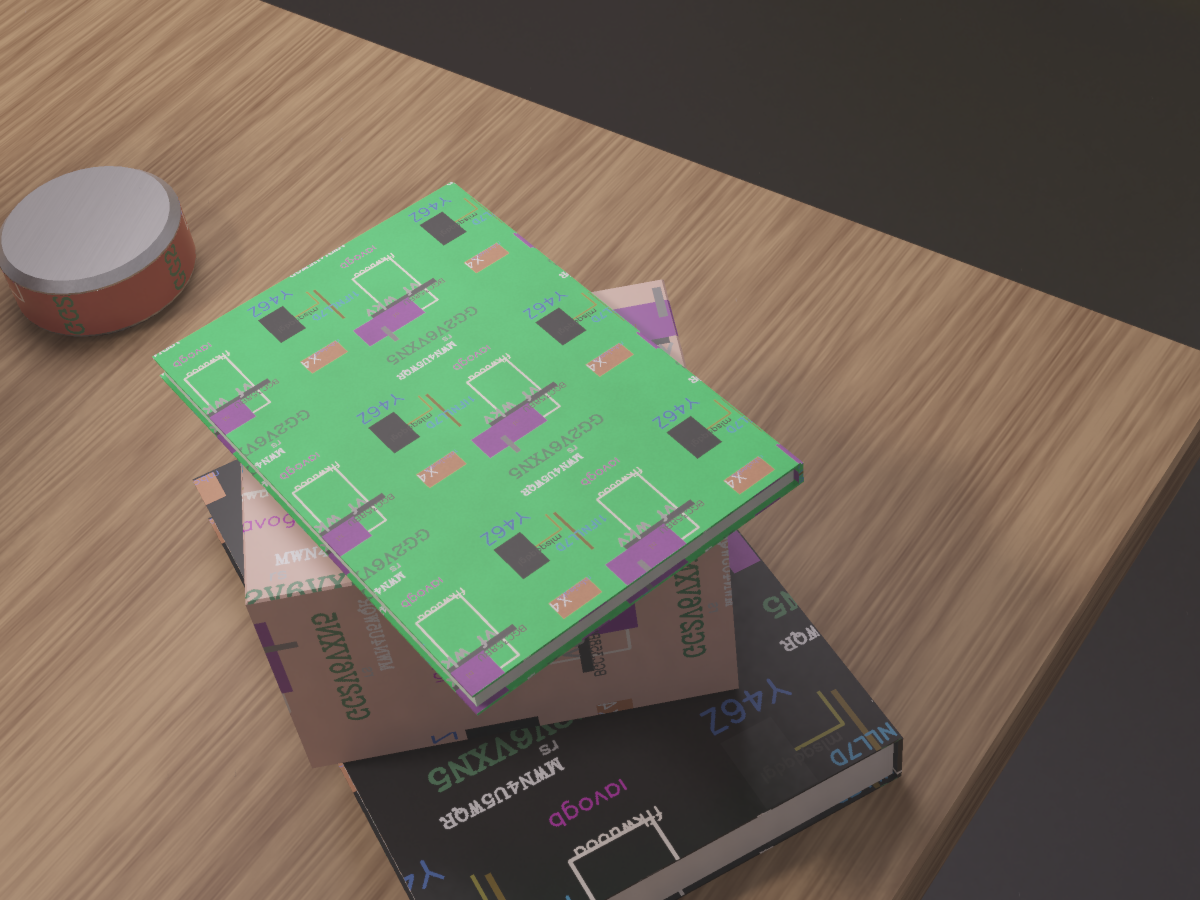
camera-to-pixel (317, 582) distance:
57 cm
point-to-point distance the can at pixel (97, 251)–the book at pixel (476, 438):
31 cm
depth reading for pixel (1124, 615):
140 cm
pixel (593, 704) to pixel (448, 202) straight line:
19 cm
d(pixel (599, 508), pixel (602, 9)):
149 cm
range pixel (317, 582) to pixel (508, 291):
13 cm
